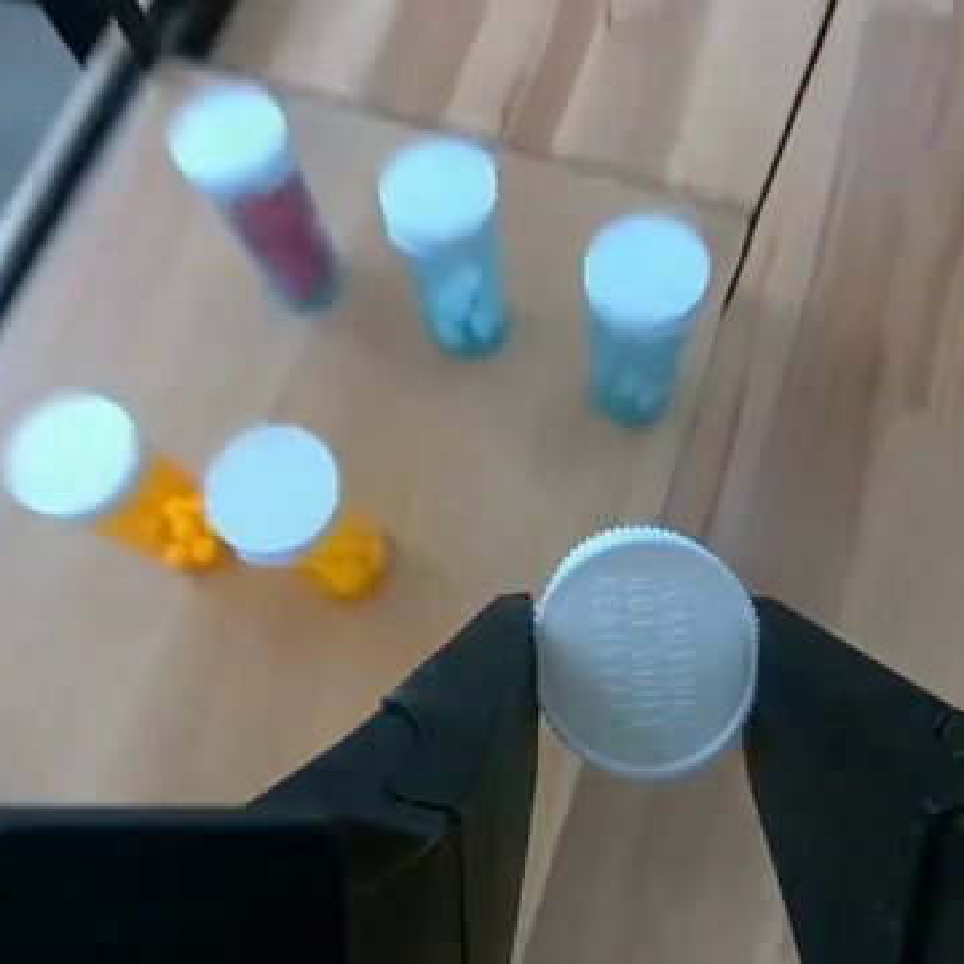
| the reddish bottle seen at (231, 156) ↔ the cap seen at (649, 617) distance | 159 mm |
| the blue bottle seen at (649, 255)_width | 22 mm |
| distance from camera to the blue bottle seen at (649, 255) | 184 mm |
